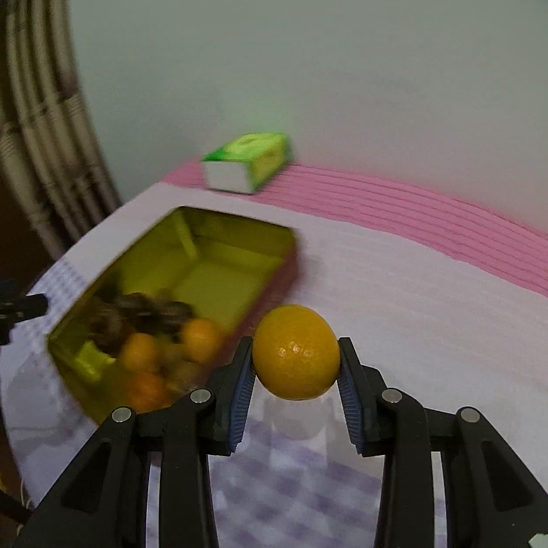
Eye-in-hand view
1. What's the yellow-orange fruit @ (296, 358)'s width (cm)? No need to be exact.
Approx. 3 centimetres.
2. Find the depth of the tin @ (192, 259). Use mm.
Approx. 309 millimetres.
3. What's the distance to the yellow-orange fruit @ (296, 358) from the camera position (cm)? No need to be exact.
Approx. 9 centimetres.
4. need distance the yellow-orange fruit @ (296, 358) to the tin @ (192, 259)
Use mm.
Approx. 252 millimetres.
